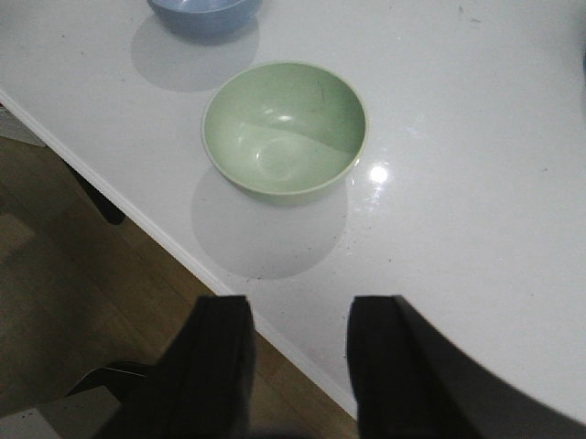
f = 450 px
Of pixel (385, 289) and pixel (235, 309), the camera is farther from pixel (385, 289).
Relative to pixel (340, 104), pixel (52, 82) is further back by 7.8 centimetres.
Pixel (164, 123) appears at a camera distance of 43.5 centimetres.
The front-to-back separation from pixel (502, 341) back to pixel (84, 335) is 79.3 centimetres.
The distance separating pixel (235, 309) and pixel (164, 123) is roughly 36.5 centimetres.
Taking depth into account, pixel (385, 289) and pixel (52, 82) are 38.5 centimetres apart.
